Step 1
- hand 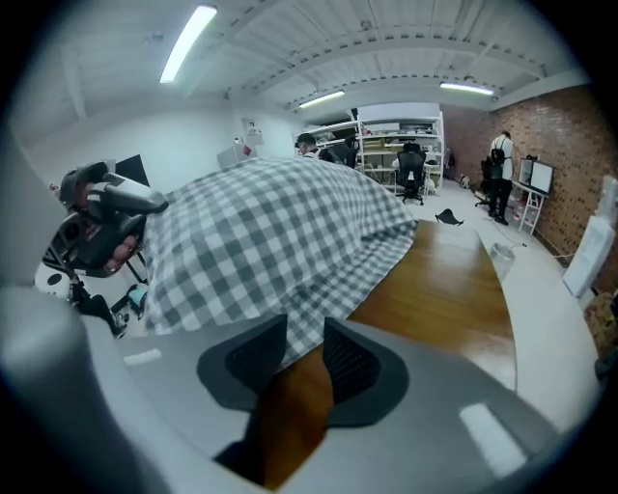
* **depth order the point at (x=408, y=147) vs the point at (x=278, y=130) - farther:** The point at (x=278, y=130)
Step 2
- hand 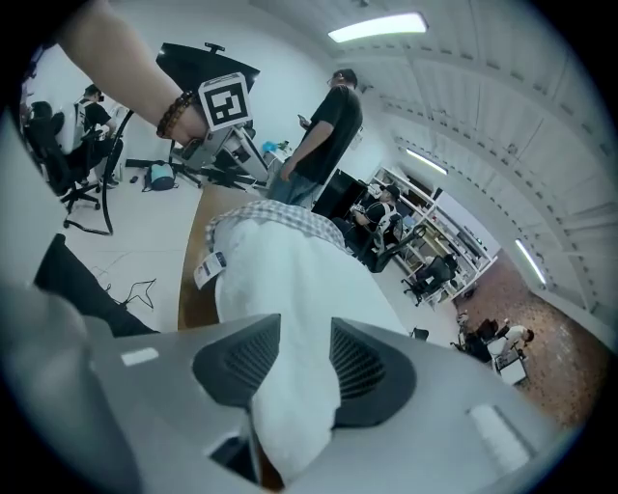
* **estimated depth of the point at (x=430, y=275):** 6.9 feet
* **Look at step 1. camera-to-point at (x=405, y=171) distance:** 6.7 feet
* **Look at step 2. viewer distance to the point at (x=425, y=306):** 7.9 feet
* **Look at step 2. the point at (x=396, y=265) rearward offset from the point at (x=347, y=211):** 3.2 feet
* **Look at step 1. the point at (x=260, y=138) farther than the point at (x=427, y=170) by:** 1.1 feet
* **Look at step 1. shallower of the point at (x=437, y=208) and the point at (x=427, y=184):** The point at (x=437, y=208)
